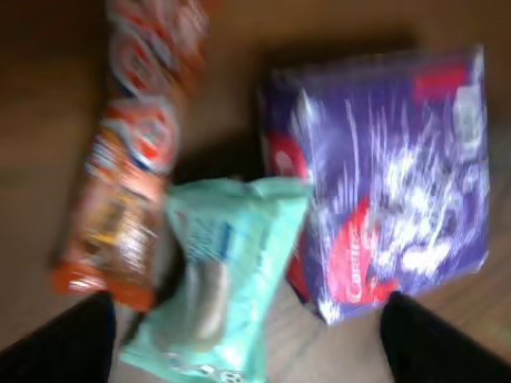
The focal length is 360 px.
(1) Approaching the purple packet @ (374, 123) to sweep it over to the pale teal pack @ (236, 219): come at it from the right or left, in camera terms?
Solution: Right
(2) Which side edge of the image is the purple packet @ (374, 123) not nearer to than the pale teal pack @ (236, 219), right or left?
Solution: Left
